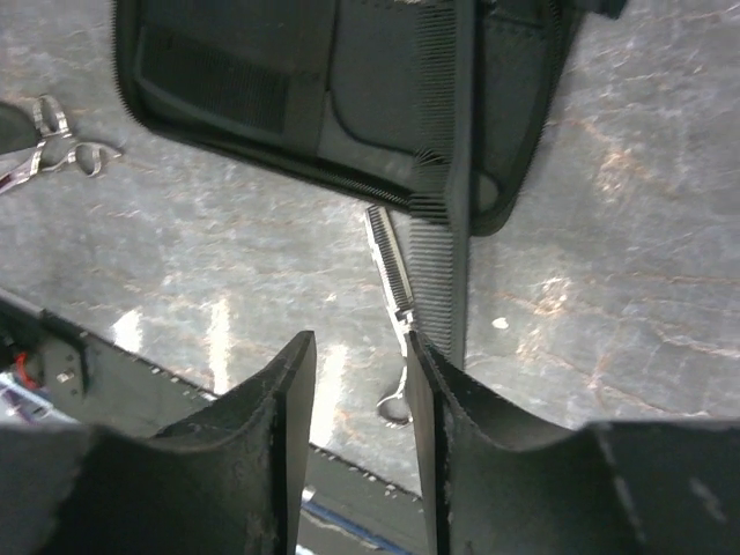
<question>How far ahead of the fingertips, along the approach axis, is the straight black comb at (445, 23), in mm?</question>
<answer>120</answer>
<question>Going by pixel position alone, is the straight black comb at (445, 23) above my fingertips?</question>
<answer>yes</answer>
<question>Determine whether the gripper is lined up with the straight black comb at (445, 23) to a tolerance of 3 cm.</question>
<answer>no</answer>
